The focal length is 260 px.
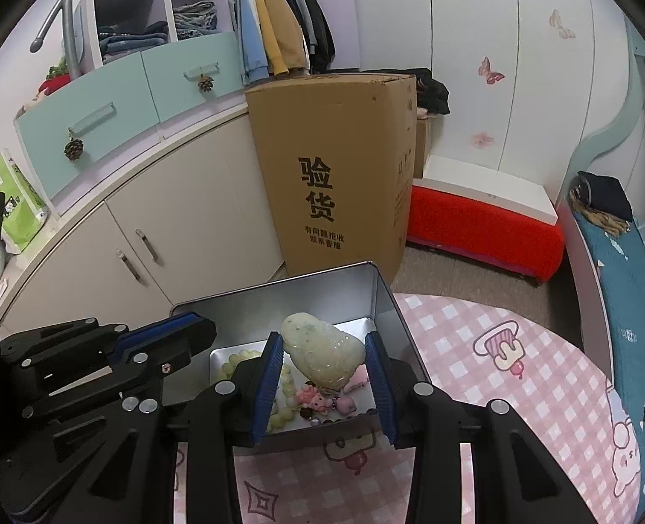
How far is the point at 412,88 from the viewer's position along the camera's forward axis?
65.4 cm

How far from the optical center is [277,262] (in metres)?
1.13

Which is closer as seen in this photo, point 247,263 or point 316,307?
point 316,307

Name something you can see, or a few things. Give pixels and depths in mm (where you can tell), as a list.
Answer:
- open metal tin [383, 302]
- pale green carved stone pendant [321, 356]: 115 mm
- upright cardboard box [336, 166]: 702 mm
- bench [487, 228]: 946 mm

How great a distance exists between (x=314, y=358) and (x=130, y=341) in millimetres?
92

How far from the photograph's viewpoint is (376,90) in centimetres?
49.4

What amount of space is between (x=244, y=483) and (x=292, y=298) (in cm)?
14.0

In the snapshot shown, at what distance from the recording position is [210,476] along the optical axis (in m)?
0.04

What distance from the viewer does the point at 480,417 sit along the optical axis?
6.2 cm

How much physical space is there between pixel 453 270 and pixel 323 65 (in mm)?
1120

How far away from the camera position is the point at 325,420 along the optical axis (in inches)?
6.16

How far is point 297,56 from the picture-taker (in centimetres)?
74.4

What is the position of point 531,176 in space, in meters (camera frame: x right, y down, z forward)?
(1.047, -0.447, 0.965)

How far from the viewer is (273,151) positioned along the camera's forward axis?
2.501ft

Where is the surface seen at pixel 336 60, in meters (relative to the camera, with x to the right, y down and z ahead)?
(0.063, -0.964, 0.988)

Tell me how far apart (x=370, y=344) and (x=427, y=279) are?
111.1 centimetres

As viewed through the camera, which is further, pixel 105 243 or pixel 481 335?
pixel 105 243

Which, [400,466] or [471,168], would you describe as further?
[471,168]
